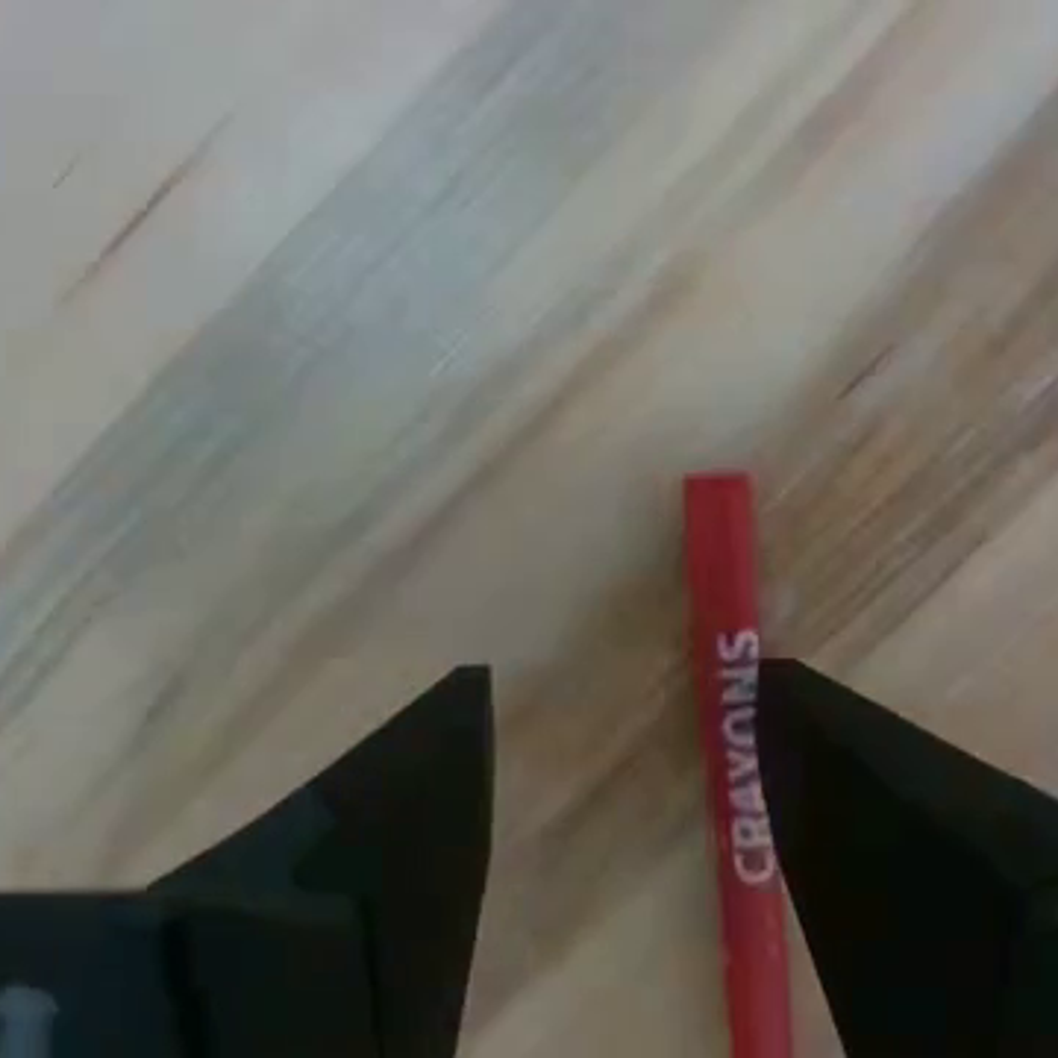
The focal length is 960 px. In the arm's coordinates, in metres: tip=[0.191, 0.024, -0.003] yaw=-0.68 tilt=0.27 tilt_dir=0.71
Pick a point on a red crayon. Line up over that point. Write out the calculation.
Red crayon: at (727, 733)
Spot straight below the gripper: (610, 683)
Gap right in the image ~ 0.013 m
Gap up in the image ~ -0.005 m
Image right, in the arm's axes = (cos(yaw), sin(yaw)) = (cos(-0.68), sin(-0.68)) = (0.778, -0.629)
Image up, in the arm's axes = (-sin(yaw), cos(yaw)) = (0.629, 0.778)
Move = gap right * image right + gap up * image up = 0.013 * (0.778, -0.629) + (-0.005) * (0.629, 0.778) = (0.007, -0.012) m
New position = tip + move = (0.191, 0.024) + (0.007, -0.012) = (0.198, 0.012) m
Distance to move = sqrt(0.007**2 + (-0.012)**2) = 0.014 m
Lined up before the move (within 0.02 m)? 0.014 < 0.02, so yes
